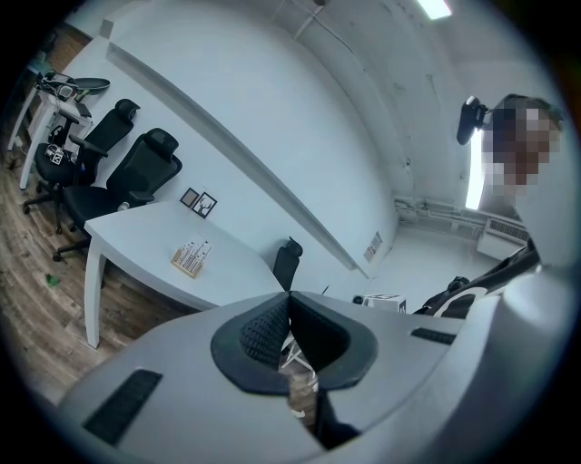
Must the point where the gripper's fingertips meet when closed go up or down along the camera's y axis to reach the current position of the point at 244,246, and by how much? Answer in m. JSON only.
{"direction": "down", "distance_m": 0.102}

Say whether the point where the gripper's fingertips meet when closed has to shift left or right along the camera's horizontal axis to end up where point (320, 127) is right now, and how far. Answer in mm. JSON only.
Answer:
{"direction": "right", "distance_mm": 300}

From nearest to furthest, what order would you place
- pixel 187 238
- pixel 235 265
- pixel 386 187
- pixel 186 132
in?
pixel 187 238 → pixel 235 265 → pixel 186 132 → pixel 386 187

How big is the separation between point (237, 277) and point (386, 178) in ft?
8.083

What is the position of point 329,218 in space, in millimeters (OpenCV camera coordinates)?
(441, -122, 1516)

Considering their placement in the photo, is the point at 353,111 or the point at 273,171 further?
the point at 353,111

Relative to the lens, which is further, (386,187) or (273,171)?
(386,187)

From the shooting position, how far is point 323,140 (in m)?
1.261

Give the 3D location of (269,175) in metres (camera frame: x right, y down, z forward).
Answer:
(-0.197, -0.513, 1.231)

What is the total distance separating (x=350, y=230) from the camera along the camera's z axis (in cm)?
173.6

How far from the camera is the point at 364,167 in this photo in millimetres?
1600

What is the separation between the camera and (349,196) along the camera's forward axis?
158.2 centimetres

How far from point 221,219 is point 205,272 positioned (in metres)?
0.807

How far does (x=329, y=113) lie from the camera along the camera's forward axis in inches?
47.38

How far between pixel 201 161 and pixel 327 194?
124.5 cm

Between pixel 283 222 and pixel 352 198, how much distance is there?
0.933 m

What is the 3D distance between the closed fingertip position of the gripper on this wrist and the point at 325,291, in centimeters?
212.0

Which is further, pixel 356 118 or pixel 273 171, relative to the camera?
pixel 356 118

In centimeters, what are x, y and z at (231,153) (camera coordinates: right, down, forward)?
(-51.6, -66.7, 105.4)

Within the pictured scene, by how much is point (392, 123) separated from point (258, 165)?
5.419 ft

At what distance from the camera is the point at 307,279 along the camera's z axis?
5.836 ft

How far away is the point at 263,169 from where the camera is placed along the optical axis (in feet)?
3.819

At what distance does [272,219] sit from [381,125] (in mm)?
1787

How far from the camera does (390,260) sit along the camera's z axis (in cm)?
226.8

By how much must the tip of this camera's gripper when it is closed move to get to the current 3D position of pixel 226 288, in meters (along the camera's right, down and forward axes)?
(-0.246, 0.169, 0.354)

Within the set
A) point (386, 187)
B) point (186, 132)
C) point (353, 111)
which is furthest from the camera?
point (386, 187)

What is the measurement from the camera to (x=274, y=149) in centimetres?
108.0
